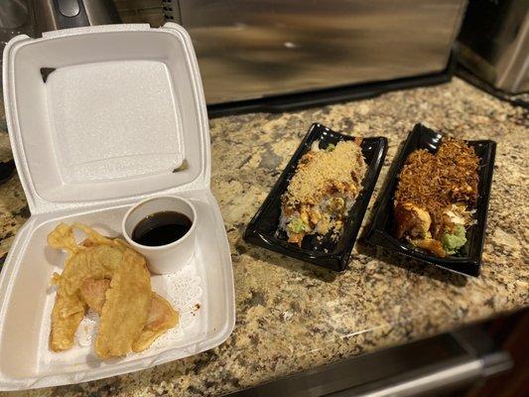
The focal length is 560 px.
What depth would a depth sensor at the camera report for the fried shrimp tempura seen at [105, 294], in inches? Answer in JSON.
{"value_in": 20.6}
Which is more close to camera, the dark dipping sauce or the spot at pixel [424, 54]? Answer in JSON.
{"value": "dark dipping sauce"}
From the camera's viewpoint, is the spot at pixel [309, 64] closer in than the open styrofoam lid? Answer in JSON.
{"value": false}
From where this photo was taken, how far away is the food container compartment seen at [474, 231], in inches? Answer in JSON.
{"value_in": 22.9}
